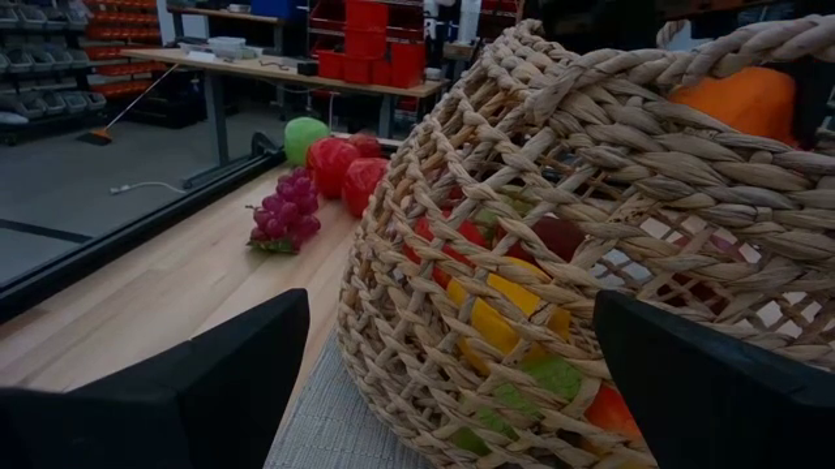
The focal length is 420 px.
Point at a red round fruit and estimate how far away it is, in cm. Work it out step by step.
Location: (367, 170)
Edges: (347, 205), (374, 158)
Apparent size = sqrt((374 - 347)**2 + (205 - 158)**2) = 54 px
Actual size ~ 7.0 cm
Distance from the camera = focal length * actual size / apparent size = 420 * 7.0 / 54 = 54.4 cm
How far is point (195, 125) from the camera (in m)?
4.052
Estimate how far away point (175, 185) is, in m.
2.784
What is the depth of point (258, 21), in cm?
437.4
